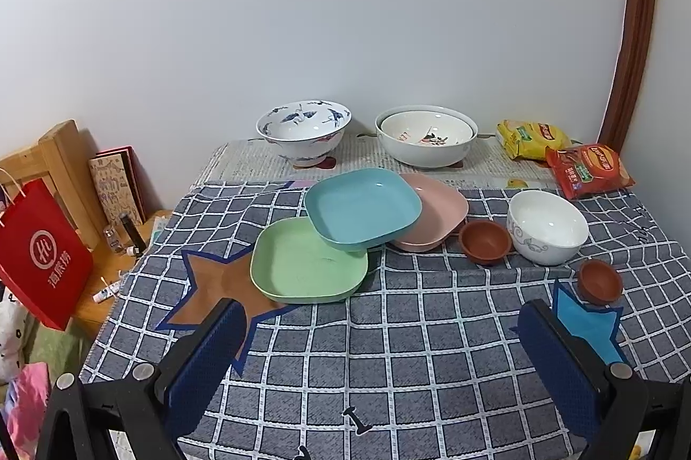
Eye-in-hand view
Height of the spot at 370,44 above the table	197 mm
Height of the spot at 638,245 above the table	20 mm
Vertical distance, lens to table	318 mm
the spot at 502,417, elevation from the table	0 mm
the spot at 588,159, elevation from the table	59 mm
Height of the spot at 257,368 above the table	0 mm
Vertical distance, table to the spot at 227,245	18 mm
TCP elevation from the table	209 mm
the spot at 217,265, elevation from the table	17 mm
